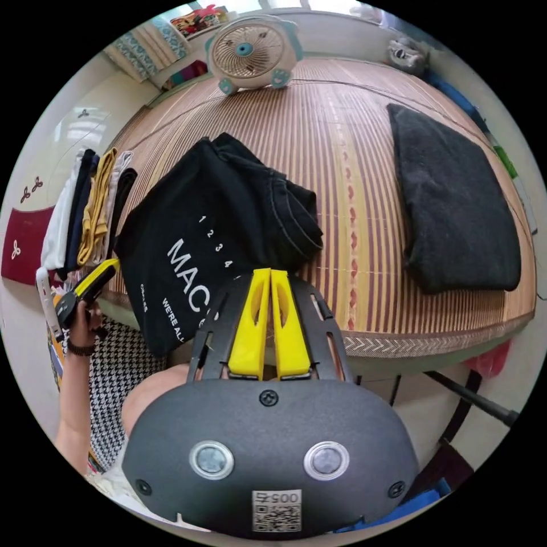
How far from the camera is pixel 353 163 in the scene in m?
0.219

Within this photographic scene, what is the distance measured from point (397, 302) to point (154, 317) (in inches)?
16.92

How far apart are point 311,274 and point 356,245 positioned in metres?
0.078

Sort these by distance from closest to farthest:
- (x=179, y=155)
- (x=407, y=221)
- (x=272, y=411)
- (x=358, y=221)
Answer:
(x=272, y=411) < (x=407, y=221) < (x=358, y=221) < (x=179, y=155)

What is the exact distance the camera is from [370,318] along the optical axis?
191 mm

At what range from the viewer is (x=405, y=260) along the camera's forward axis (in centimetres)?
15.9

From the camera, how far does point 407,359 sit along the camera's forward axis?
0.557 feet

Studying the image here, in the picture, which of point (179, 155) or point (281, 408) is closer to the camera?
point (281, 408)

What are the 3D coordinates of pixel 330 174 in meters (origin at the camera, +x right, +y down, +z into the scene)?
(0.093, -0.170, 0.227)

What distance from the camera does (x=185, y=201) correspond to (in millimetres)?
255

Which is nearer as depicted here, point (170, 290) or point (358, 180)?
point (358, 180)

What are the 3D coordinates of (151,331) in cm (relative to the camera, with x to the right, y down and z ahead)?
(-26.4, 11.8, 26.3)

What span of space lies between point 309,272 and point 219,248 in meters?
0.143

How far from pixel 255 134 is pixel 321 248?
1.003 ft

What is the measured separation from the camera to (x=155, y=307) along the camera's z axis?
0.265 meters

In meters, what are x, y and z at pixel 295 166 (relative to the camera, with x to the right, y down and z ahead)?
(0.035, -0.192, 0.243)

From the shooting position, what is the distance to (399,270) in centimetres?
18.6

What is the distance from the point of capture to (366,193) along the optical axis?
0.210 m

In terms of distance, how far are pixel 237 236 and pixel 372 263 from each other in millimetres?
200

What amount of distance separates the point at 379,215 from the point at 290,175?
16.0 cm

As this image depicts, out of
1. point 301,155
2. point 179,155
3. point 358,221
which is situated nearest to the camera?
point 358,221

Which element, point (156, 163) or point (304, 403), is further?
point (156, 163)

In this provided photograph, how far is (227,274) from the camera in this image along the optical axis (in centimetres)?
23.3
